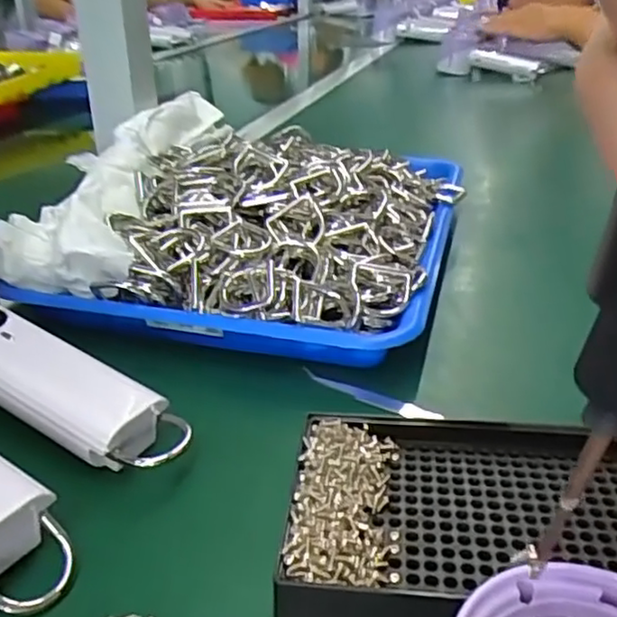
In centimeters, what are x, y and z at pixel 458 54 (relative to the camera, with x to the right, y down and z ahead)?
(26.4, -44.7, 120.3)

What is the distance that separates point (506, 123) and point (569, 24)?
18.8cm

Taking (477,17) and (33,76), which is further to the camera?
(477,17)

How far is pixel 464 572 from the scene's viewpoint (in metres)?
0.223

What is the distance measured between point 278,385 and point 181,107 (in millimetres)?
315

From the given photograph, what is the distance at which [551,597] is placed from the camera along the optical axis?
0.169 metres

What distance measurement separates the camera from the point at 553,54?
1.256 metres

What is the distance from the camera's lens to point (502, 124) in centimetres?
126.0

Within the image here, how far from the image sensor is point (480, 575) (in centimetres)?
22.1

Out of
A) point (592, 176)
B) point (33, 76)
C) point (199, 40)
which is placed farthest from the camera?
point (199, 40)

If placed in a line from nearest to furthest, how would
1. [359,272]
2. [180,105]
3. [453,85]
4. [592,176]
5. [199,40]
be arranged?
1. [359,272]
2. [180,105]
3. [453,85]
4. [592,176]
5. [199,40]

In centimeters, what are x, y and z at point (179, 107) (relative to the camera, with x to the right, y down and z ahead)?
(-10.7, -16.6, 56.4)

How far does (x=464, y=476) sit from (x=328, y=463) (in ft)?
0.175

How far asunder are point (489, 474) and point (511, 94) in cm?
109.7

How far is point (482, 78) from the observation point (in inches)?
47.65

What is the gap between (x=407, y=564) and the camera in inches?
8.89

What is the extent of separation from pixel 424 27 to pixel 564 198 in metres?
0.583

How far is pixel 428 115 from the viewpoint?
1241mm

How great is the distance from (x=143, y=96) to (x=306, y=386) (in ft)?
1.046

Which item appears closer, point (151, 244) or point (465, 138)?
point (151, 244)

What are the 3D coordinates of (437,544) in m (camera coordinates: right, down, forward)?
(0.044, 0.081, 0.233)

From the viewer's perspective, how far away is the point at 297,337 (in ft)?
1.107

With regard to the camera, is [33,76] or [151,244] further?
[33,76]
